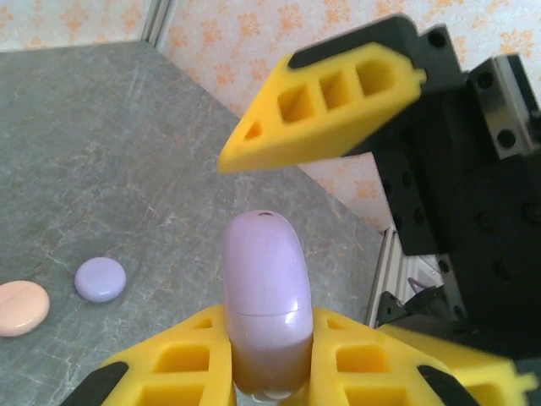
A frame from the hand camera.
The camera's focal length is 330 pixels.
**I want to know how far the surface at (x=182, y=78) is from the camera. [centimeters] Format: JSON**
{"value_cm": 73.2}

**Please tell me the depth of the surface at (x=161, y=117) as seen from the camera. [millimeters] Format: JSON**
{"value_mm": 606}

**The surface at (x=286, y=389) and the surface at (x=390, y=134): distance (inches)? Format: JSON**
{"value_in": 4.0}

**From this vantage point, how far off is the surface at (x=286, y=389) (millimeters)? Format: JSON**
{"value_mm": 71}

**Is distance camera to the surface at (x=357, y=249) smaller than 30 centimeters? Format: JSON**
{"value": false}

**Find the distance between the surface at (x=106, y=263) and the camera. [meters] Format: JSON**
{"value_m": 0.358}

